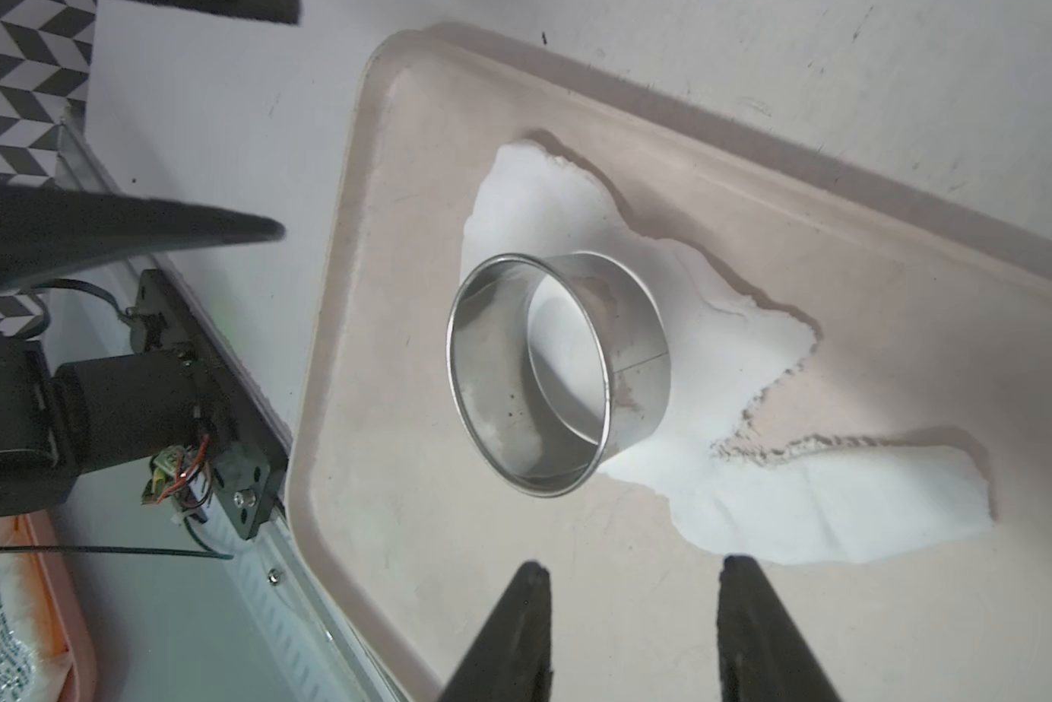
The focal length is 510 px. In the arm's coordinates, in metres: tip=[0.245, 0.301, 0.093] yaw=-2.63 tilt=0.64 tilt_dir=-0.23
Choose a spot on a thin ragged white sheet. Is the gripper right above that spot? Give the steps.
Thin ragged white sheet: pixel (822, 505)
Where the gripper would land: (720, 441)
Error right in the image ≈ 0.030 m
Error up in the image ≈ -0.011 m
Image right, in the arm's axes = (cos(yaw), sin(yaw)) = (cos(-2.63), sin(-2.63)) = (-0.872, -0.490)
Image up, in the arm's axes = (-sin(yaw), cos(yaw)) = (0.490, -0.872)
Move = error right × image right + error up × image up = 0.030 × (-0.872, -0.490) + (-0.011) × (0.490, -0.872) = (-0.032, -0.005) m
Goal = tip + move = (0.245, 0.301) + (-0.032, -0.005) = (0.213, 0.296) m
Distance to move = √((-0.032)² + (-0.005)²) = 0.032 m
Lined up (within 0.02 m)? 0.032 ≥ 0.02, so no
